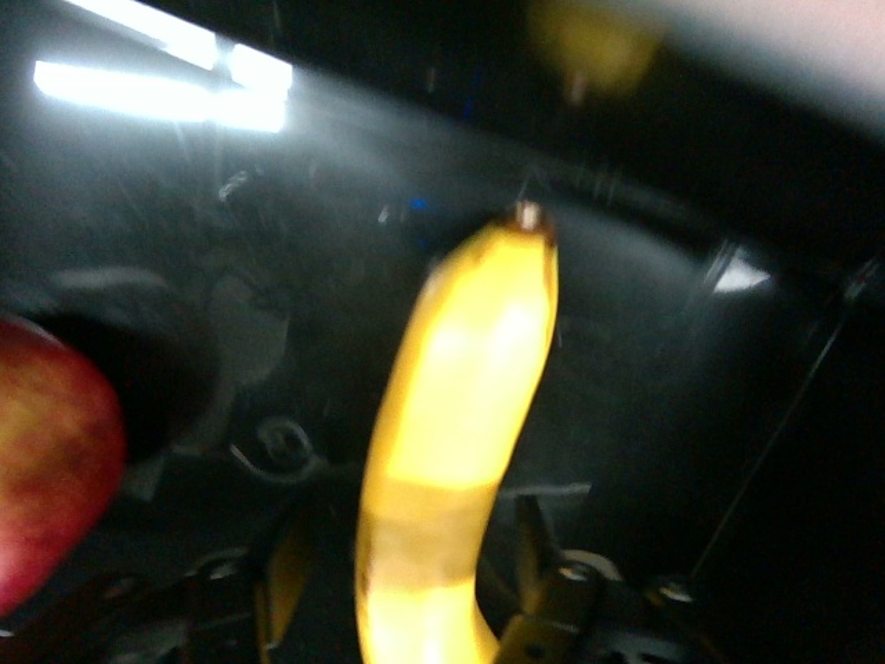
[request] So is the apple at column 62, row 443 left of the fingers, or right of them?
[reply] left
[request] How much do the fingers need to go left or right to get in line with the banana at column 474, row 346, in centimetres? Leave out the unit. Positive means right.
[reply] +1.7
